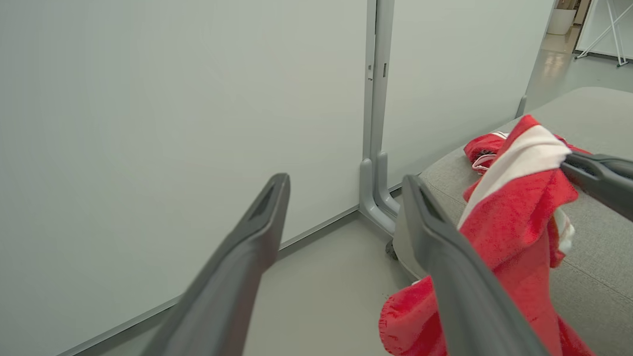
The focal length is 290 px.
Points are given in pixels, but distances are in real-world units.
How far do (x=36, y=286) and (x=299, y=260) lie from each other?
564mm

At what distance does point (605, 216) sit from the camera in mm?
405

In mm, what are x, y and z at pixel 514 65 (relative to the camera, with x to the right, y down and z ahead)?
(782, -449, 1063)

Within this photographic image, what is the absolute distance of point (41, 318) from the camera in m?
0.536

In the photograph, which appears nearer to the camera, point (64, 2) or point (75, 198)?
point (64, 2)

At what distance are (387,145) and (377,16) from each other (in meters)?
0.355

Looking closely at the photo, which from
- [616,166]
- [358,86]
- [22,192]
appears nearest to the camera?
[616,166]

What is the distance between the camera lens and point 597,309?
344 mm

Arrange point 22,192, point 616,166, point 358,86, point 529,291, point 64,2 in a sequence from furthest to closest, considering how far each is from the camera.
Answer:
point 358,86, point 22,192, point 64,2, point 529,291, point 616,166

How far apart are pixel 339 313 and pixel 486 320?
704mm

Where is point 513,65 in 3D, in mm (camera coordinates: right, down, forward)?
(780, -447, 1063)

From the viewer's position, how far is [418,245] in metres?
0.092

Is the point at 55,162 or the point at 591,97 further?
the point at 591,97

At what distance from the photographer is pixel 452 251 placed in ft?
0.257

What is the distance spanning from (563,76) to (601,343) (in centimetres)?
288.9

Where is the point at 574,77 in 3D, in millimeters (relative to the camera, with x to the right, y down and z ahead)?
(2239, -878, 2257)

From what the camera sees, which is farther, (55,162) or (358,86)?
(358,86)

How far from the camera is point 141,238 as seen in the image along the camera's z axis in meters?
0.581

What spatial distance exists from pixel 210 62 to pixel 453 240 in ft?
1.761

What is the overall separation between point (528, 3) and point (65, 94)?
1325 millimetres

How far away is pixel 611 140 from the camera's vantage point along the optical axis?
1.910ft

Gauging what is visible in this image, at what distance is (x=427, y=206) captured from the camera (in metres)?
0.097

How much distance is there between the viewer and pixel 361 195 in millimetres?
889
